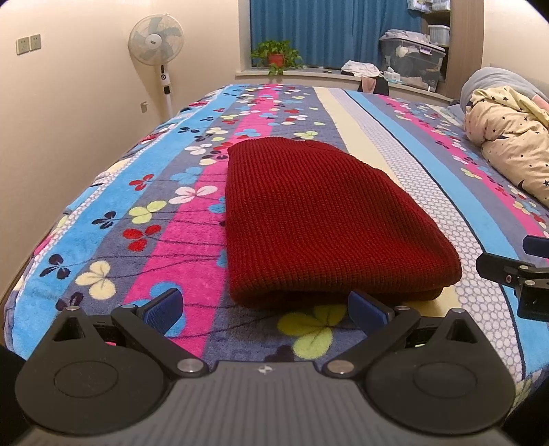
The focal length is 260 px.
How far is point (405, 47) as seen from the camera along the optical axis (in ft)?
5.08

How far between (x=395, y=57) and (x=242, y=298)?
2.51 metres

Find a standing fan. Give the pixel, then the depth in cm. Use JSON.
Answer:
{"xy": [156, 45], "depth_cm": 139.6}

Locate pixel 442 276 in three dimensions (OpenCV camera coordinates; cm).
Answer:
(17.9, 4.8, 21.3)

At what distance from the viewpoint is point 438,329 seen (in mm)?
70

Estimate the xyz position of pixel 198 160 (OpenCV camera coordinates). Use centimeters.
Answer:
(-15.6, -15.8, 56.0)

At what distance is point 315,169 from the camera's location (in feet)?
1.00

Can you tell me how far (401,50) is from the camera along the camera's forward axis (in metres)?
1.58

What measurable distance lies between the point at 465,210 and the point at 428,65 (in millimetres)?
2123

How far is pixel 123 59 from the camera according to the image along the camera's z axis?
1.36 meters

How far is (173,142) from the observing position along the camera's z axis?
65.9cm

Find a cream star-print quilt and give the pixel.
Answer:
(511, 148)

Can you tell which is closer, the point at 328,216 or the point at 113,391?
the point at 113,391

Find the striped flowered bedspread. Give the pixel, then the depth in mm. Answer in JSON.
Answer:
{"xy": [154, 240], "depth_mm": 343}

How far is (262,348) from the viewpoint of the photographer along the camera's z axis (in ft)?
0.76

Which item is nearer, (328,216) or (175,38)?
(328,216)

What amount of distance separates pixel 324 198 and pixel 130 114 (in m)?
1.97

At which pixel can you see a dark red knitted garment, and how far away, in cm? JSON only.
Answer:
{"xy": [326, 220], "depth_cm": 25.6}

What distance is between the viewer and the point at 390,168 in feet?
1.75

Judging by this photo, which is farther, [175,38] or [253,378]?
[175,38]

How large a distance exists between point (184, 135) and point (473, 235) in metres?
0.77
